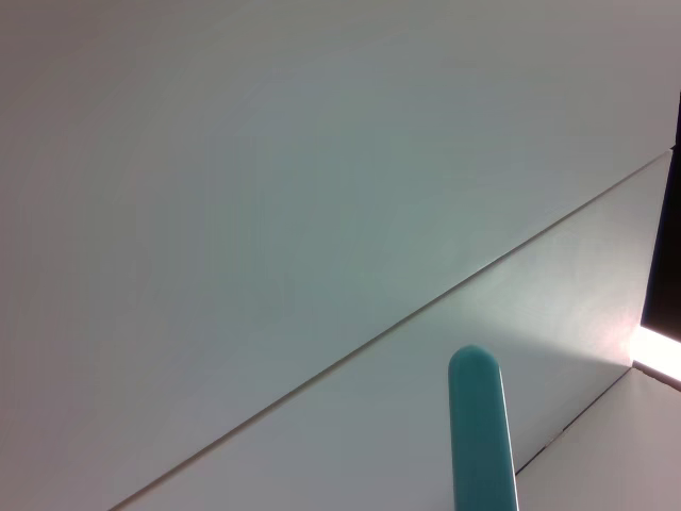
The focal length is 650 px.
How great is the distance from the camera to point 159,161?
41.5cm

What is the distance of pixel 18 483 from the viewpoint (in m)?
0.429

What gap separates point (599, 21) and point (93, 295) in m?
0.586

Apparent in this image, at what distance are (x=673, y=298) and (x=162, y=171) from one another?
10.690 feet

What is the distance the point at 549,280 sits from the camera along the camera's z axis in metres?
0.823

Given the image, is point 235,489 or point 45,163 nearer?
point 45,163

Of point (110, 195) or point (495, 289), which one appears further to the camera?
point (495, 289)

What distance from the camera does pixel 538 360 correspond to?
0.877 m

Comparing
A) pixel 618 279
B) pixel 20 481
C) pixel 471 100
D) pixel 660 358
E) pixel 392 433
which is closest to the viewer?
pixel 20 481

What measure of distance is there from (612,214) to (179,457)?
2.145ft

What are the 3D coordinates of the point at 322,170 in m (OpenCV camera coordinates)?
(-0.008, -0.069, 0.508)

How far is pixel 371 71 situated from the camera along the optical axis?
508 mm

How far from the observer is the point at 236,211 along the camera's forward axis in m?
0.467

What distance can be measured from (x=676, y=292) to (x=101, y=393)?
127.47 inches

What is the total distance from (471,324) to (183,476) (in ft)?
1.182

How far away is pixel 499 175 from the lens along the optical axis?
0.669 m

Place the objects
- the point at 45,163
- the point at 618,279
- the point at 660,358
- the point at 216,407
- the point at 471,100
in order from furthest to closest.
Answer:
the point at 660,358 → the point at 618,279 → the point at 471,100 → the point at 216,407 → the point at 45,163

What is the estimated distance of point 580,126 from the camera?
29.13 inches

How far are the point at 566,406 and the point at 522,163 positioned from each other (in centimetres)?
47.0

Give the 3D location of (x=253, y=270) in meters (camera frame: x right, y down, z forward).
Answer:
(-0.061, 0.010, 0.496)

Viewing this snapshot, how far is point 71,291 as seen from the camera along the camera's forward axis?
407mm

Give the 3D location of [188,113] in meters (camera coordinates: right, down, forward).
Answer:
(-0.093, -0.093, 0.418)

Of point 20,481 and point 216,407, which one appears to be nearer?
point 20,481
